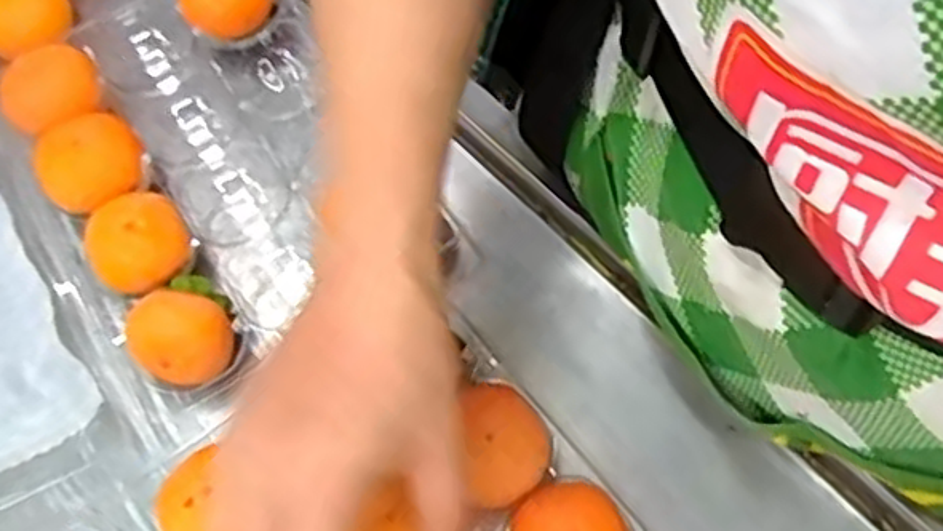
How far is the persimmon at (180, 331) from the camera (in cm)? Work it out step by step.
Edge pixels: (124, 336), (236, 336)
Actual size ≈ 5.2 cm
Size in pixels = 236 − 124 = 112 px
Focal length ≈ 940 px
Depth = focal length × actual size / size in pixels = 940 × 5.2 / 112 = 43.6 cm
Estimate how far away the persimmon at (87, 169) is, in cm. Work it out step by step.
Edge pixels: (40, 185), (136, 136)
Actual size ≈ 5.5 cm
Size in pixels = √((136 − 40)² + (185 − 136)²) = 108 px
Depth = focal length × actual size / size in pixels = 940 × 5.5 / 108 = 47.9 cm
